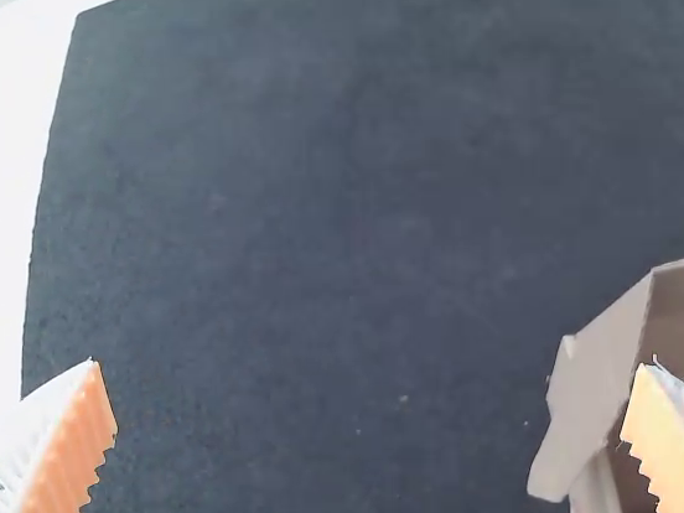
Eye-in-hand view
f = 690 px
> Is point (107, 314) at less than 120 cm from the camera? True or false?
true
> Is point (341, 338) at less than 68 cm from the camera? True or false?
true
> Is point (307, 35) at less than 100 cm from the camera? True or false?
true
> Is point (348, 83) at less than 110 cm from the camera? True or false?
true
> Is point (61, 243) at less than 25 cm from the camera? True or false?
false
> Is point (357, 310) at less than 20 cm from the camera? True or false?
false
